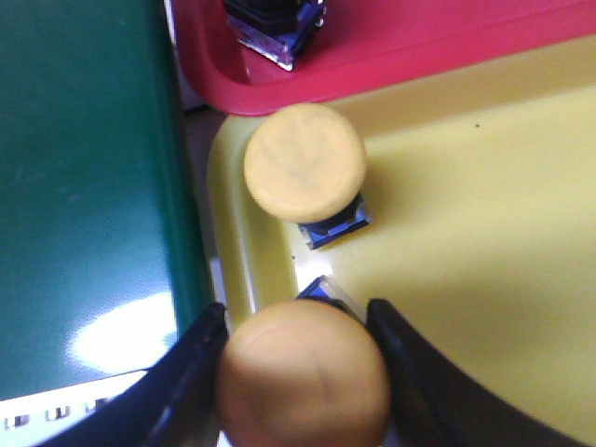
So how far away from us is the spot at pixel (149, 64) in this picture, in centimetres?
The camera is 17 cm from the spot at pixel (149, 64).
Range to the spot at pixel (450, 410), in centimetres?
Estimated at 7 cm.
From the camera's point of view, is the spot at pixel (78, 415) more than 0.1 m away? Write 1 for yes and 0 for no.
1
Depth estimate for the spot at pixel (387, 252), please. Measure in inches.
Depth: 8 in.
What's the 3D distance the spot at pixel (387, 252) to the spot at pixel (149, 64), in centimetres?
Around 12 cm.
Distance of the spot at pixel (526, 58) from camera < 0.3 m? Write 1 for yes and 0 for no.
1
